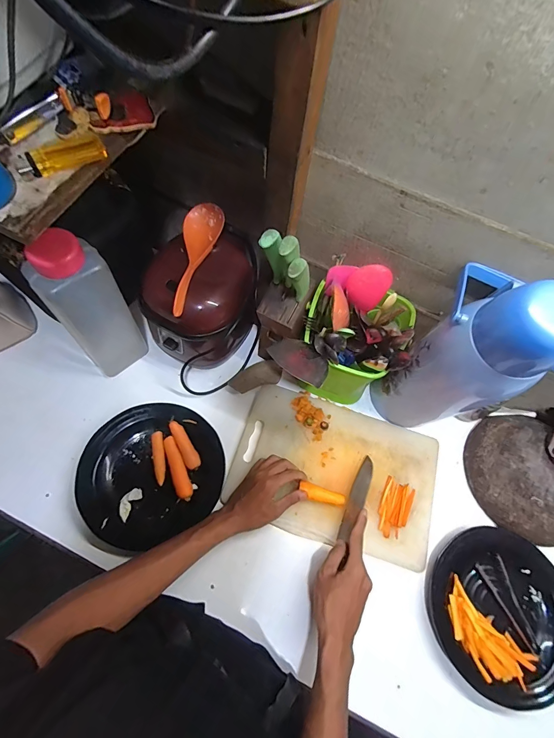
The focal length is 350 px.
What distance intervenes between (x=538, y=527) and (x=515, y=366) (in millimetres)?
371

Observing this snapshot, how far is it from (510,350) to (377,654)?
18.82 inches

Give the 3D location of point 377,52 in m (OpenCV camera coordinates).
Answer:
(0.097, -0.306, 0.339)

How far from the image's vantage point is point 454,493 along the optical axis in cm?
62.4

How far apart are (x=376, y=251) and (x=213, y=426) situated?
1.289 feet

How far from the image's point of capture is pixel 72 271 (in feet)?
1.433

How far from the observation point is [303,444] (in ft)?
2.067

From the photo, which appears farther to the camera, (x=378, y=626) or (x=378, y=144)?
(x=378, y=626)

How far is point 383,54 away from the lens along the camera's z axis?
33.8 centimetres

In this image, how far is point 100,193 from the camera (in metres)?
0.515

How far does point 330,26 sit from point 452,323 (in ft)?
1.032

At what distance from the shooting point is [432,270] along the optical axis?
51.2cm

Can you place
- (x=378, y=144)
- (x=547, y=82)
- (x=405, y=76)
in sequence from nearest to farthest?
(x=547, y=82)
(x=405, y=76)
(x=378, y=144)

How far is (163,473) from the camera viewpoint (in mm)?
583

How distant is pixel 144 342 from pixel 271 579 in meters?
0.465

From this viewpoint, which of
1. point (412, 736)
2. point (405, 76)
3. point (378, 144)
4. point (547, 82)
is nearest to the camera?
point (547, 82)

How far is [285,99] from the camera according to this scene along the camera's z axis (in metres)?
0.344

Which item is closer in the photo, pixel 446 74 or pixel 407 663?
pixel 446 74

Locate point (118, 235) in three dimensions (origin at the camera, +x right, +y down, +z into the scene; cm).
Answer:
(-27.0, -22.8, 59.6)

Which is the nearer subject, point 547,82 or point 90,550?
point 547,82

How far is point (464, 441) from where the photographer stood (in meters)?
0.667

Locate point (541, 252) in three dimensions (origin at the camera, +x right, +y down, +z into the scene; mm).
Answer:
(319, -141, 423)

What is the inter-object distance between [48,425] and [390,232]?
0.658 m
